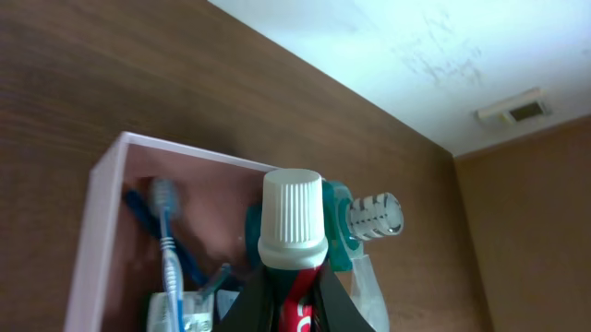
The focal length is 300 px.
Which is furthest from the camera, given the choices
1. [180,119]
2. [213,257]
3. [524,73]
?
[524,73]

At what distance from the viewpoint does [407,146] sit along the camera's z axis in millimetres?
718

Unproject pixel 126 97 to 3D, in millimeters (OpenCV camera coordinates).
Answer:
(-166, -68, 290)

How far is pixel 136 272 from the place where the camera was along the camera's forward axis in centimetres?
25.2

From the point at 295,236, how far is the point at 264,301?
1.9 centimetres

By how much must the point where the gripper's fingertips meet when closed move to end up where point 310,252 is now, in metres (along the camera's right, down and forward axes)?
(0.005, -0.010, -0.014)

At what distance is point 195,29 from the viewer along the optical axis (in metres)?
0.375

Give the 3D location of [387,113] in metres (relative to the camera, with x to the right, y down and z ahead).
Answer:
(0.211, -0.122, 0.692)

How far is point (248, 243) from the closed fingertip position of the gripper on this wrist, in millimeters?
241

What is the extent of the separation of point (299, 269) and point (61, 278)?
0.229 metres

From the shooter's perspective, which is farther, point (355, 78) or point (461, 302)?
point (461, 302)

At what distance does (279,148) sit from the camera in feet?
1.363

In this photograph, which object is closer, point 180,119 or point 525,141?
point 180,119

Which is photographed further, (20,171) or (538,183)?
(538,183)

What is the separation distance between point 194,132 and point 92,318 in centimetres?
21.0

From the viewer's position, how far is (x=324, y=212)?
0.258 meters

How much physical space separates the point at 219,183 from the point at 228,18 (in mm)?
255

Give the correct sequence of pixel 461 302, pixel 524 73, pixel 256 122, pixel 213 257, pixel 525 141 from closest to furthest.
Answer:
pixel 213 257 < pixel 256 122 < pixel 524 73 < pixel 461 302 < pixel 525 141

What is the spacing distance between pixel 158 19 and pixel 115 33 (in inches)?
2.28

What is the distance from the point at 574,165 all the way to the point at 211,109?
87.0 cm

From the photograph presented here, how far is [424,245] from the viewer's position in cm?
62.5

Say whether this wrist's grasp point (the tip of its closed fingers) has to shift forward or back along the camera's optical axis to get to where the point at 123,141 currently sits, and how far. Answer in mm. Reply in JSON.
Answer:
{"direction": "forward", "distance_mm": 92}

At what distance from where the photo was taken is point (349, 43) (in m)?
0.487

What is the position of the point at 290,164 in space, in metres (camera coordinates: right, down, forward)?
(-0.008, -0.003, 0.420)

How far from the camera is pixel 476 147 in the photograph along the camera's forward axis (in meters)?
0.886

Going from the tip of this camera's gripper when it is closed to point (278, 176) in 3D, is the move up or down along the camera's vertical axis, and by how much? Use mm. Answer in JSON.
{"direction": "up", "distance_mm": 31}

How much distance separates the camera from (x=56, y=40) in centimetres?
26.3
